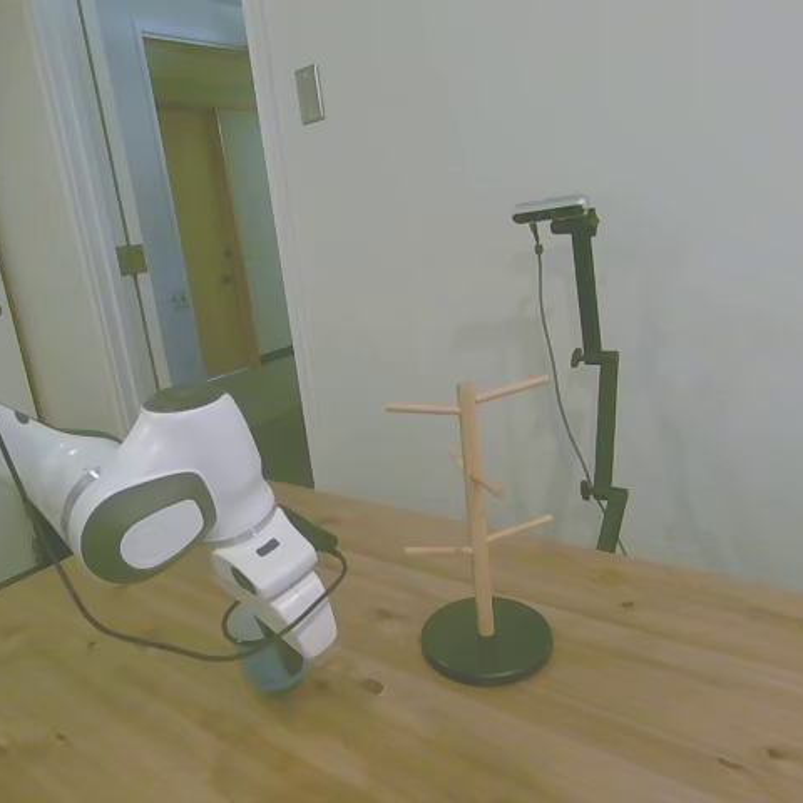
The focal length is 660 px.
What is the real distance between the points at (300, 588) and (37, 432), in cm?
26.9
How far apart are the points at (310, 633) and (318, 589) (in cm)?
3.8
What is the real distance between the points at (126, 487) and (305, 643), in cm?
21.0
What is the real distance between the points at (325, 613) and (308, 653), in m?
0.038
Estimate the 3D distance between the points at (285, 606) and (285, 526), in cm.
7.4
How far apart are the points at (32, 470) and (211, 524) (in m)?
0.170
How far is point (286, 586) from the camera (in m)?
0.574
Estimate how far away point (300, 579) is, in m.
0.590
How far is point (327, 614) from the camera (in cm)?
59.5
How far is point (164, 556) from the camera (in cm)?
53.4
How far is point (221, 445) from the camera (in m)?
0.560
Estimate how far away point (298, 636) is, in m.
0.580
